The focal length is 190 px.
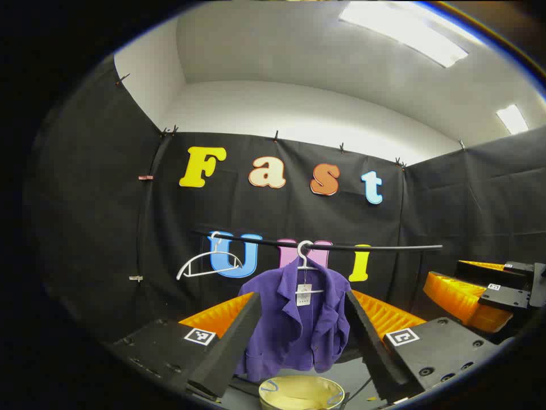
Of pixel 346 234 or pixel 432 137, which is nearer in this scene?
pixel 346 234

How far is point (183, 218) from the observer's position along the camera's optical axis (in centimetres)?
104.7

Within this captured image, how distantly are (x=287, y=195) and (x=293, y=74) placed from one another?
72.53 inches

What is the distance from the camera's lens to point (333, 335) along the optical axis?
0.471 m

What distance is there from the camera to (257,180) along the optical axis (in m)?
1.134

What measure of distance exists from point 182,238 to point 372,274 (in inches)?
50.10

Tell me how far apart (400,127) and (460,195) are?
152.4 cm

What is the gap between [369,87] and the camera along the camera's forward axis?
1526mm

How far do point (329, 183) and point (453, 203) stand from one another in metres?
0.857

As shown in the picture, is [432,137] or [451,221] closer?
[451,221]

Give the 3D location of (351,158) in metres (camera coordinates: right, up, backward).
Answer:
(0.575, 0.404, -1.222)

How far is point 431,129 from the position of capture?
1695 millimetres

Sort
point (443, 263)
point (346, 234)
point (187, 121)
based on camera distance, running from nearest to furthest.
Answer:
point (443, 263) < point (346, 234) < point (187, 121)

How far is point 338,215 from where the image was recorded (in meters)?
1.107

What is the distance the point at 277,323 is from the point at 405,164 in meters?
1.597

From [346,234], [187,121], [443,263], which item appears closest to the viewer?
[443,263]

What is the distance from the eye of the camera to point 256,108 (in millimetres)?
1710

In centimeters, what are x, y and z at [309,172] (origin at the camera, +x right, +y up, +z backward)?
(23.9, 24.8, -117.1)

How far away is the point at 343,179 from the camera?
46.06 inches

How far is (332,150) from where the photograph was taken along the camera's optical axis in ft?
4.037

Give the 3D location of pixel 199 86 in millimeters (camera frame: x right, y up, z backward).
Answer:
(-1077, 1756, -1794)

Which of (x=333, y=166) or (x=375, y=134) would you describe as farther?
(x=375, y=134)

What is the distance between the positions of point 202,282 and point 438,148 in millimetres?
3147
